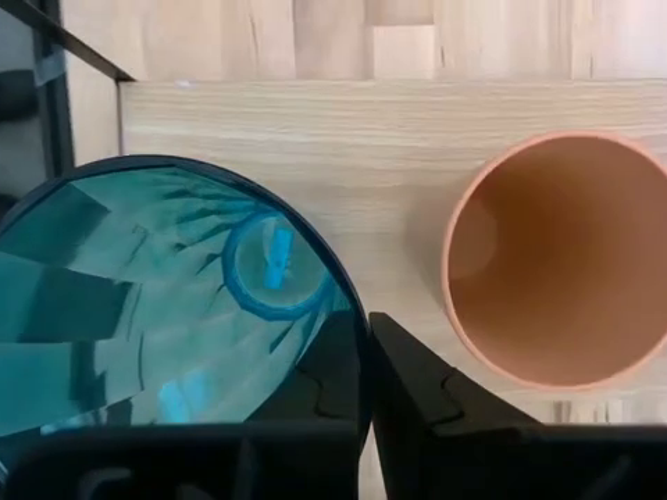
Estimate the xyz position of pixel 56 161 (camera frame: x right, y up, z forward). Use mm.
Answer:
(-183, 58, 294)

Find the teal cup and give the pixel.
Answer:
(163, 307)

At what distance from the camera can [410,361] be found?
0.078m

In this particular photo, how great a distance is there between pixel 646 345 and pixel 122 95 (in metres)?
0.273

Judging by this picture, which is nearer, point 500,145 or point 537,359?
point 537,359

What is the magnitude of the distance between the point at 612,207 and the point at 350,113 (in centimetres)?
14.4

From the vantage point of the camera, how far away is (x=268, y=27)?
29.2 cm

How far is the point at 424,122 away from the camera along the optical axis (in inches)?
10.30

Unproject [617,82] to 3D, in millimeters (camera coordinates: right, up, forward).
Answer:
(167, 98, 266)

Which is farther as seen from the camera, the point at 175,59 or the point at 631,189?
the point at 175,59

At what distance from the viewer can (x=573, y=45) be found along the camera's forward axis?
0.992ft

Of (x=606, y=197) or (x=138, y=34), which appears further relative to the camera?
(x=138, y=34)

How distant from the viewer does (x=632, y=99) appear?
266 mm

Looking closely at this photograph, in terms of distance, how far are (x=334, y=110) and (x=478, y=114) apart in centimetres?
8.4

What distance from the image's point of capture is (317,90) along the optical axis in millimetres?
257

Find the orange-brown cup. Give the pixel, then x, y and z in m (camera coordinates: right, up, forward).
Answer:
[571, 257], at (0.108, -0.004, 0.205)

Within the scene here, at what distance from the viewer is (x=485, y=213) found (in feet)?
0.871

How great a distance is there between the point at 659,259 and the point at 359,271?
0.149 metres

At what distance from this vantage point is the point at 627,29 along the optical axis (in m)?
0.303
